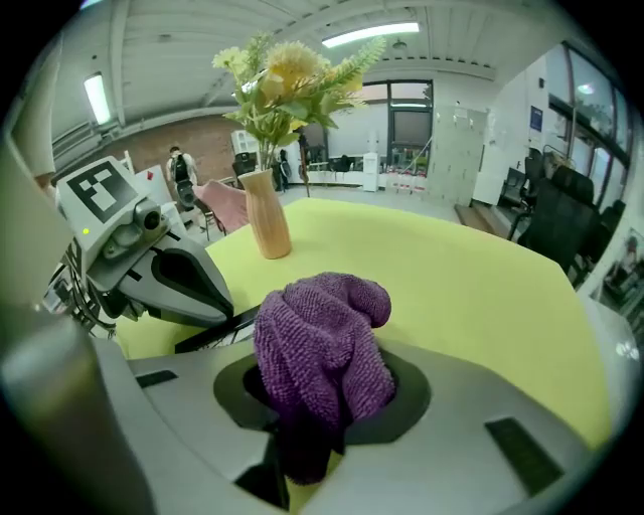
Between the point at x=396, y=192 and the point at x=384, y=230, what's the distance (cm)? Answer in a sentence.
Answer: Measured in 3D, the distance from the point at x=396, y=192 to the point at x=384, y=230 is 353.5 centimetres.
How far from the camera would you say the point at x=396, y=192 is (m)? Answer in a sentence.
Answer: From the lens, the point at x=396, y=192 is about 3.119 metres away.
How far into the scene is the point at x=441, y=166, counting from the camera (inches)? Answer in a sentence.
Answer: The range from the camera to the point at x=441, y=166 is 82.4 inches.
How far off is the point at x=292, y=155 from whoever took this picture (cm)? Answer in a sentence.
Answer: Looking through the camera, the point at x=292, y=155 is about 412.4 centimetres away.
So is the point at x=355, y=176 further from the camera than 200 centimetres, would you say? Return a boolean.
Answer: true
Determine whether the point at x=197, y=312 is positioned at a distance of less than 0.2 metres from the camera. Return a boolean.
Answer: true
